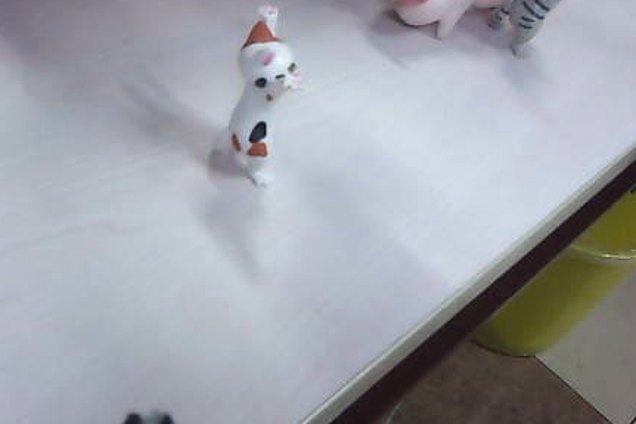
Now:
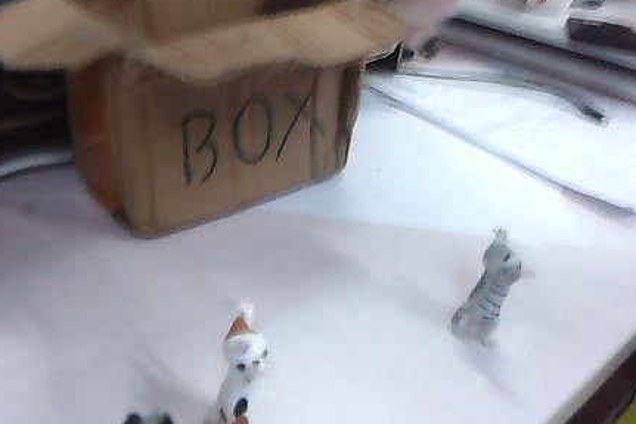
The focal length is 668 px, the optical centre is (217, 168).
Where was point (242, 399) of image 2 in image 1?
[260, 123]
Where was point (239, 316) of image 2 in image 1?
[260, 21]
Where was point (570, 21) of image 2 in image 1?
out of view
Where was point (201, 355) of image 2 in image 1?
[209, 79]
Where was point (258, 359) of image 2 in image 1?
[284, 73]
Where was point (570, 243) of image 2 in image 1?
out of view
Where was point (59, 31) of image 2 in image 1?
out of view
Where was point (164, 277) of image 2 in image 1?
out of view
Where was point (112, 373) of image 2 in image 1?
[102, 96]
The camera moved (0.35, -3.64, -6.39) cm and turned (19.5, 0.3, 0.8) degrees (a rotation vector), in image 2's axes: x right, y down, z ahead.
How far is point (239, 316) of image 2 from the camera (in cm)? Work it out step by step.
Same point in image 1: (260, 21)
Lens distortion: small
Corrected for the turn = (260, 21) rotated by (-19.5, -0.3, -0.8) degrees = (255, 251)
Disparity in y = 251 - 316 = -65 px
Pixels from centre = 251 - 168 = 83 px
Depth = (focal length * move down - pixels from centre * move ahead) / disparity = (668 * (-3.64) - 83 * (-6.39)) / (-65) = (-2431.52 - (-530.37)) / (-65) = -1901.15 / (-65) = 29.2 cm
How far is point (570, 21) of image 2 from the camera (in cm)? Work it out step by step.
Same point in image 1: out of view, so can't triangulate
Estimated depth ≈ 71.5 cm
